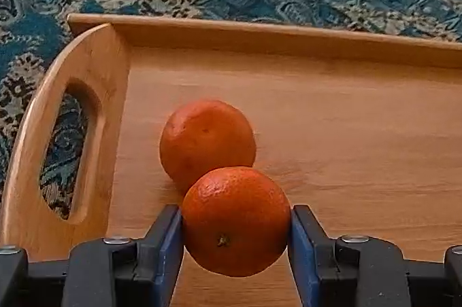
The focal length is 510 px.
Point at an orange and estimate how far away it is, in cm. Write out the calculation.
Position in the image: (235, 213)
Opposite edges: (235, 166), (235, 276)
Apparent span = 276 - 166 = 110 px
Real span ≈ 3.1 cm
Distance = focal length * real span / apparent span = 510 * 3.1 / 110 = 14.4 cm
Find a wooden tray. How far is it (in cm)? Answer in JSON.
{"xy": [429, 146], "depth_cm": 26.7}
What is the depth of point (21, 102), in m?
0.261
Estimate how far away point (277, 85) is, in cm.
30.0
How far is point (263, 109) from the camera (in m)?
0.278
